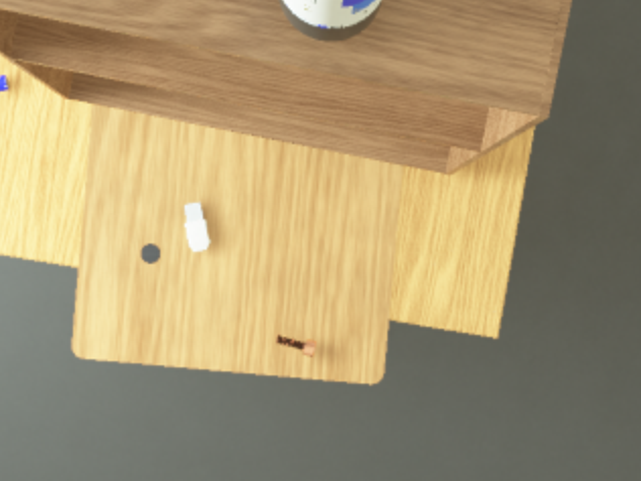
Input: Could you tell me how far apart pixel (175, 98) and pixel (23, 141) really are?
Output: 149 millimetres
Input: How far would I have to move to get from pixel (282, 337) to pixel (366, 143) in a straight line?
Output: 199 millimetres
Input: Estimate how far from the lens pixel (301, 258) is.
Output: 1158 millimetres
